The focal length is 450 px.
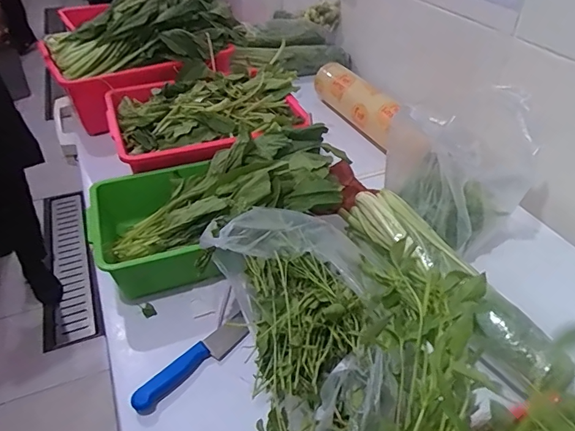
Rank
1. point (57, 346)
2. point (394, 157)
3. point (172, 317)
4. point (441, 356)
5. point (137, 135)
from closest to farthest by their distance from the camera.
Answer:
point (441, 356) < point (172, 317) < point (394, 157) < point (137, 135) < point (57, 346)

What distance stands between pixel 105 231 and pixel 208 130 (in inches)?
10.95

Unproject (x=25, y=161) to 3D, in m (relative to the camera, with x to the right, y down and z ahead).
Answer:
(-0.977, -0.200, 1.664)

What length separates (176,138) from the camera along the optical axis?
89.2cm

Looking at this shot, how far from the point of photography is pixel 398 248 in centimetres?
34.2

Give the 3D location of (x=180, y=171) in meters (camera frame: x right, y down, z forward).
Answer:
(-0.201, -0.082, 0.837)

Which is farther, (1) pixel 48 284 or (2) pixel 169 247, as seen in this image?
(1) pixel 48 284

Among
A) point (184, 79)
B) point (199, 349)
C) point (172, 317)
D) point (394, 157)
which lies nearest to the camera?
point (199, 349)

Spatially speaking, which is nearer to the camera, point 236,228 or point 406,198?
point 236,228

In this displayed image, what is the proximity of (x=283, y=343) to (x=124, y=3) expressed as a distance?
99.5 cm

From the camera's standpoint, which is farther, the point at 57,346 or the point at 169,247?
the point at 57,346

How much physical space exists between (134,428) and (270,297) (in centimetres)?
25.5

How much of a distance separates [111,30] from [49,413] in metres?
1.190

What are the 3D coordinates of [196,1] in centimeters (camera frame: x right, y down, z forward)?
(-22.4, -52.9, 110.4)

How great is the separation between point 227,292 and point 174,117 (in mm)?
405

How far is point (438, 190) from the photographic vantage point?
2.424 ft

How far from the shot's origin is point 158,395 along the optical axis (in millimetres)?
586

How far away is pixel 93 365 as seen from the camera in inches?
60.64

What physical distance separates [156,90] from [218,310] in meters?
0.570

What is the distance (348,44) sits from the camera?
4.592 ft

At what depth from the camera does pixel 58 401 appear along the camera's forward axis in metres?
1.463

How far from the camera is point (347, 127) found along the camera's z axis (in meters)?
1.258

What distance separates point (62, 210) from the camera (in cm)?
217.7
